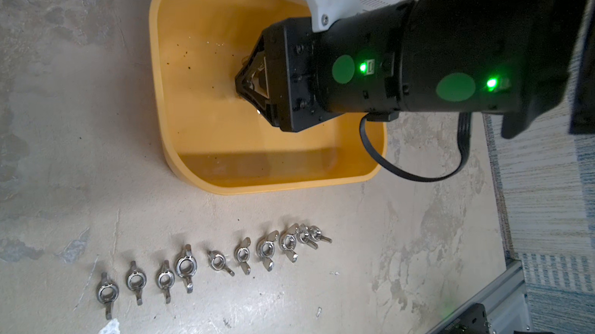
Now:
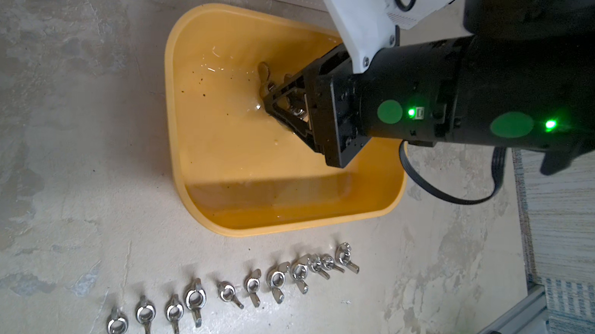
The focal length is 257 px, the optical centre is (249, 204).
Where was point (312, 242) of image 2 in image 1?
[299, 214]
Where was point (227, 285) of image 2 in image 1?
[218, 254]
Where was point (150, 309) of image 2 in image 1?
[140, 276]
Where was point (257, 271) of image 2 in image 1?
[247, 240]
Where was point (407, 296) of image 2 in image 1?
[393, 268]
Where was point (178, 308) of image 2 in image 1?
[169, 276]
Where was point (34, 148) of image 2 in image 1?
[18, 114]
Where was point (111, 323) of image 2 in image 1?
[101, 290]
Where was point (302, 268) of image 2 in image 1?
[290, 238]
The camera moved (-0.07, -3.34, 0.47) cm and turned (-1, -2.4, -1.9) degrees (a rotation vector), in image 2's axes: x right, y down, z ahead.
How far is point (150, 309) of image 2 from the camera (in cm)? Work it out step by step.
Match in image 1: (140, 276)
Lens distortion: small, but non-square pixels can throw off triangulation
Depth ≈ 22.0 cm
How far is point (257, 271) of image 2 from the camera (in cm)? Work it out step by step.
Match in image 1: (247, 240)
Lens distortion: small
Corrected for the turn = (247, 240) rotated by (1, 2.4, 1.9) degrees = (257, 236)
Parallax in y = 236 - 271 = -35 px
Pixels from centre = 236 - 204 = 32 px
Depth = (focal length * move down - pixels from centre * move ahead) / parallax = (257 * (-3.34) - 32 * 0.47) / (-35) = (-858.38 - 15.04) / (-35) = -873.42 / (-35) = 25.0 cm
